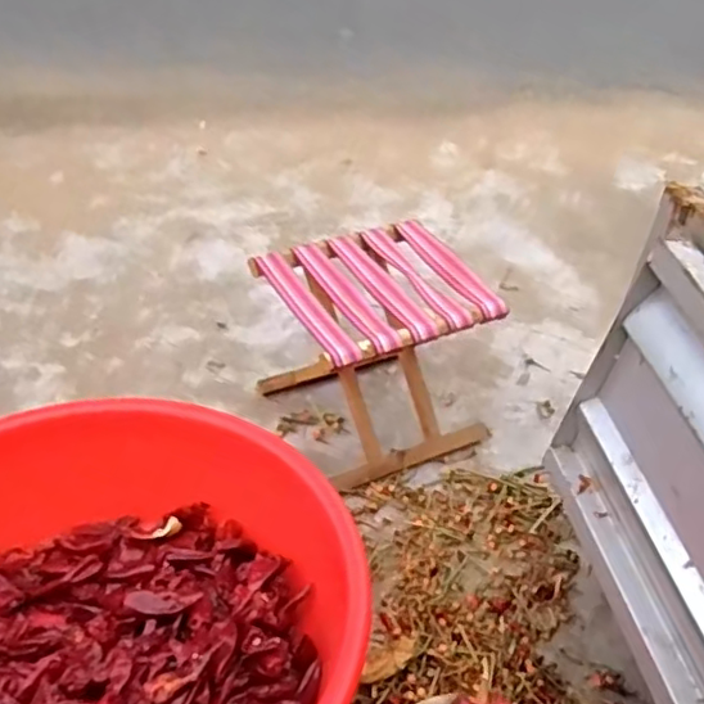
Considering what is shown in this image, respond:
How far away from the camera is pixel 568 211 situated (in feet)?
5.743

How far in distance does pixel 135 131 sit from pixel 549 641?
5.616 feet

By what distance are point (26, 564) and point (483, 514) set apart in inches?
25.00

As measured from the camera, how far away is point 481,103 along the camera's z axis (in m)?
2.208

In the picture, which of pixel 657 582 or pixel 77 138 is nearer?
pixel 657 582

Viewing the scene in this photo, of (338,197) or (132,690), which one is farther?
(338,197)

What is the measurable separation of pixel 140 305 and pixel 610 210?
41.22 inches

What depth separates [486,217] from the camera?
1.741 metres

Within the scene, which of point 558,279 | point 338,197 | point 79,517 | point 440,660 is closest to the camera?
point 440,660

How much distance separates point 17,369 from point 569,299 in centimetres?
102.6

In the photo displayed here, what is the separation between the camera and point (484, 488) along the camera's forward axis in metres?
1.111

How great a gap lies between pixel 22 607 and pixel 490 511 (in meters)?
0.648

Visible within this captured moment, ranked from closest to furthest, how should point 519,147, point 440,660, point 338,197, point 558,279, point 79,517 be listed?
point 440,660 → point 79,517 → point 558,279 → point 338,197 → point 519,147

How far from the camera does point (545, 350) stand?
139.3cm

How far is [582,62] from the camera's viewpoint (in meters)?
2.383

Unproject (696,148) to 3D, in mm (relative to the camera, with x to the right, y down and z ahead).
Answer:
(904, -518, 1997)

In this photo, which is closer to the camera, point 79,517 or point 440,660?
point 440,660

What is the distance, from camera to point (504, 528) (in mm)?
1060

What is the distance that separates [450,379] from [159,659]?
698 mm

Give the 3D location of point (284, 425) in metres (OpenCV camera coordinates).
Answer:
(-0.107, 0.126, 1.222)

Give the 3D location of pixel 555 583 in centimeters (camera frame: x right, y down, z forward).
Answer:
(28.8, 32.7, 99.3)

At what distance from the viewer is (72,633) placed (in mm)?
890

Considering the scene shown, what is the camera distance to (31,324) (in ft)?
4.671
